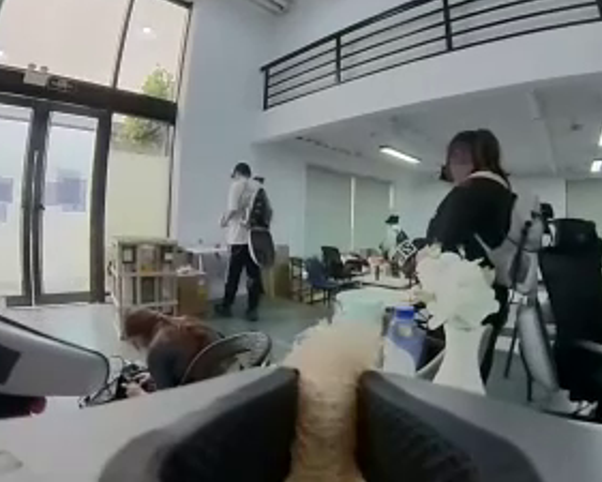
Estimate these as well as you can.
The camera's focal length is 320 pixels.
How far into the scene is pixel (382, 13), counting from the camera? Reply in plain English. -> Estimated at 318 centimeters.
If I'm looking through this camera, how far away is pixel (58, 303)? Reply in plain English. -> Pixel (58, 303) sits about 341 centimeters away.
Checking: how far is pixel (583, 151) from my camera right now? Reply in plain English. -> Close to 358 centimeters.
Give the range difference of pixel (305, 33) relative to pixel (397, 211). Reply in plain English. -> Close to -172 centimeters.
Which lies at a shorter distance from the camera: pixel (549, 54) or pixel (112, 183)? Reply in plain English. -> Should be pixel (549, 54).
